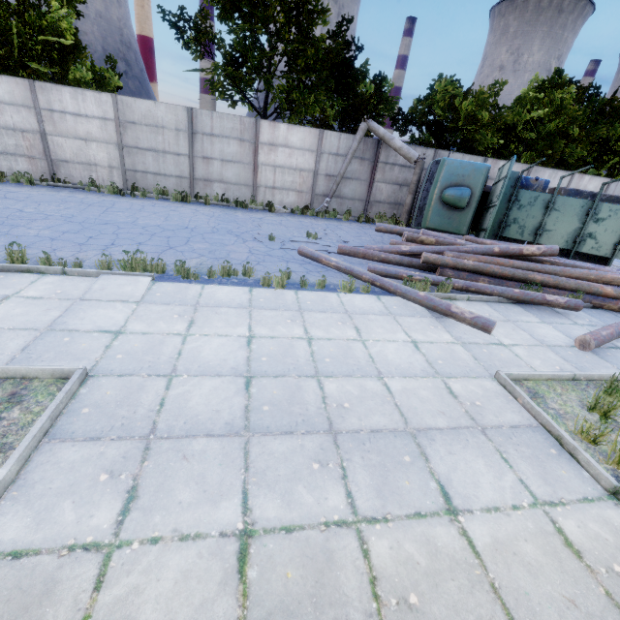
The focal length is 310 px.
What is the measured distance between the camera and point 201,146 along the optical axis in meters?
14.0

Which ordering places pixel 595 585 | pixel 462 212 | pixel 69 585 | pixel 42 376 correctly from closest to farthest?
pixel 69 585, pixel 595 585, pixel 42 376, pixel 462 212

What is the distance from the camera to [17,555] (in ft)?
7.47

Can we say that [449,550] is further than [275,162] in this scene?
No

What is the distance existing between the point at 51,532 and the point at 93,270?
5162mm

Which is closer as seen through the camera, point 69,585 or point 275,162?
point 69,585

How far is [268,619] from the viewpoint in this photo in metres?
2.16

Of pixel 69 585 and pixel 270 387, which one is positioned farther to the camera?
pixel 270 387

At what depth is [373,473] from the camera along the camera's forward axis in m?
3.27

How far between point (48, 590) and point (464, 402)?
470 cm

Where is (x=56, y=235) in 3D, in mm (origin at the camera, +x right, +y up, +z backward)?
(-6601, 1931, -8078)

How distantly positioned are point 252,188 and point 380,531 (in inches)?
593

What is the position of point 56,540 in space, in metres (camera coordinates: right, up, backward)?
(-1.95, -1.77, -2.39)

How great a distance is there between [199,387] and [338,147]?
46.6ft

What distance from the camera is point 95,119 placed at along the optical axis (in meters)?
12.9

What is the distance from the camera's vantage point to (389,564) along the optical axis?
2.55 m

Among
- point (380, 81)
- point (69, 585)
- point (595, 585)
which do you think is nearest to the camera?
point (69, 585)

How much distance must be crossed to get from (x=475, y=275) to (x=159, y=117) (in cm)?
1398

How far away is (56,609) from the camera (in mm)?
2057

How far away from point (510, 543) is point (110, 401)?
4.36 m

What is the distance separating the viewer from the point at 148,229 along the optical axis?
9688 millimetres

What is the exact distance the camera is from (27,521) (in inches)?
97.2

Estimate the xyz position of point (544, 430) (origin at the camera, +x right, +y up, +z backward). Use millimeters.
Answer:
(3182, -1634, -4199)
